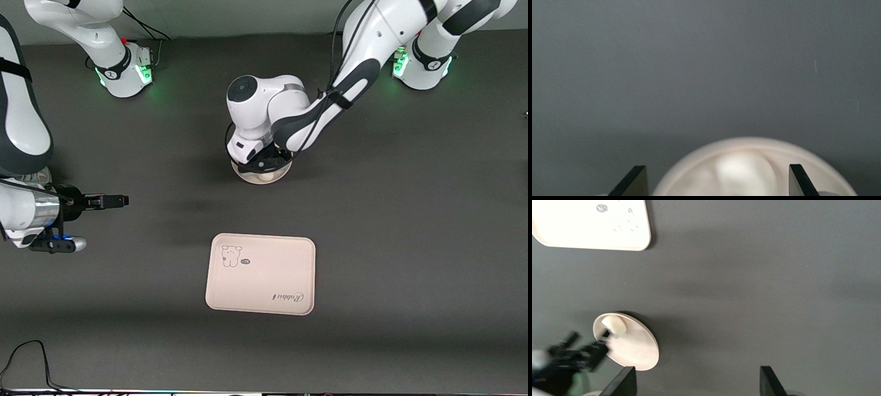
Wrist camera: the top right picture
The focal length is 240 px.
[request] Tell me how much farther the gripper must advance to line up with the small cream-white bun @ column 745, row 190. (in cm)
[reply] About 5.8 centimeters.
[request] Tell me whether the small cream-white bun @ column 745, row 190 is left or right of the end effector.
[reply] Right.
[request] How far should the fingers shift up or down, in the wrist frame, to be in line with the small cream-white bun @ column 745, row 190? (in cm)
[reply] Should be 3.7 centimeters down.
